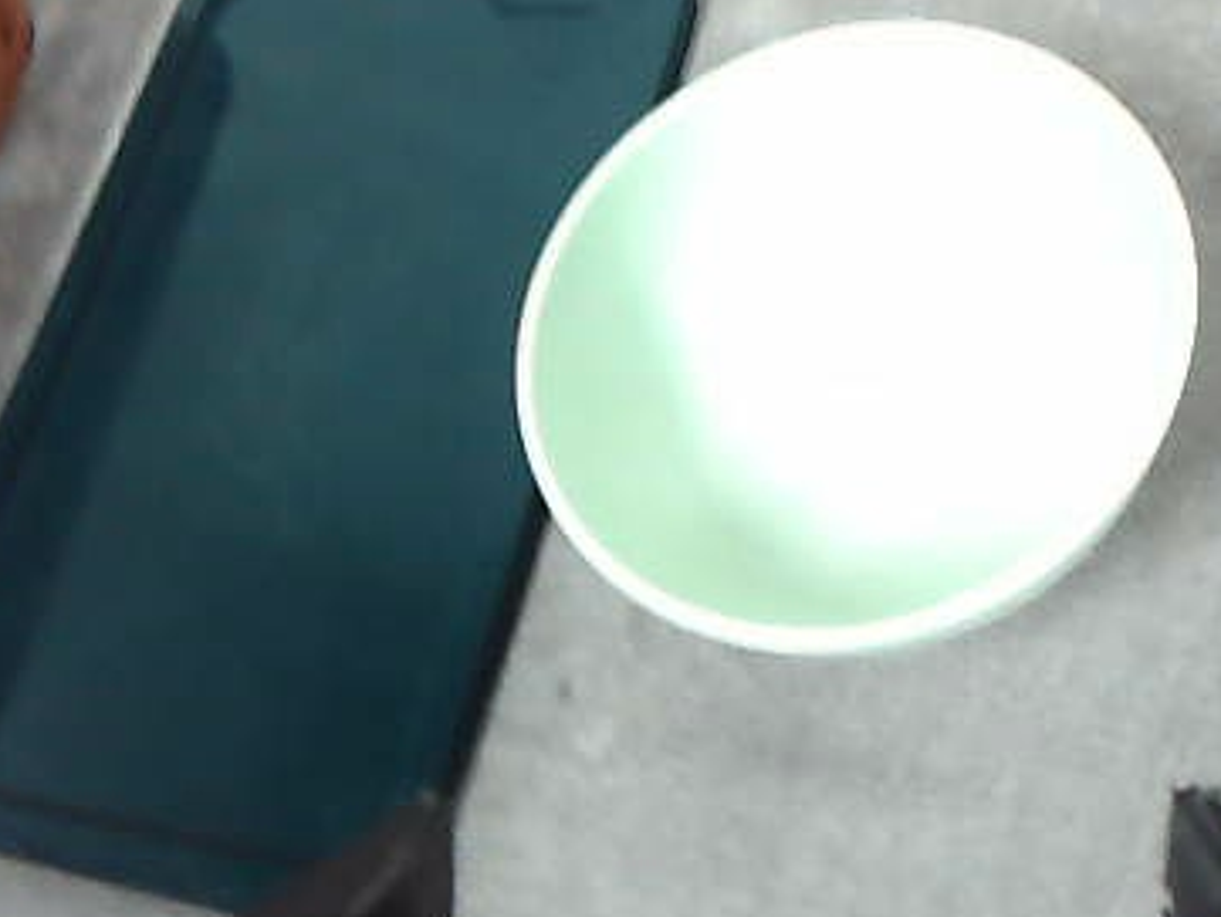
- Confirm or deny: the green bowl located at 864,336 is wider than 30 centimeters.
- no
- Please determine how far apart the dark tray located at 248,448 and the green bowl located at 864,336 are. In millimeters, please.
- 159 millimeters
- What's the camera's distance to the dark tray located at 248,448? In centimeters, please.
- 38.8 centimeters
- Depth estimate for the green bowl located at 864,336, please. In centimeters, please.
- 36.3 centimeters
